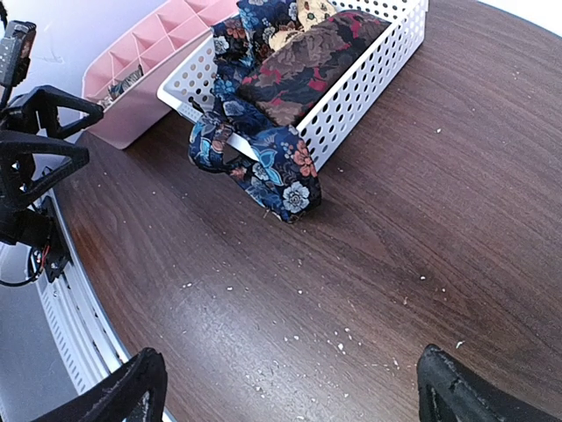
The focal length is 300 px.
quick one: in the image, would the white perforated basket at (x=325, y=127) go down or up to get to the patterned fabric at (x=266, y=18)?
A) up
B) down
A
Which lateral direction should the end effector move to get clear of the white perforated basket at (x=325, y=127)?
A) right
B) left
B
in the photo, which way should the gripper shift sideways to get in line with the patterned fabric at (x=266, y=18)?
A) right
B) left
B
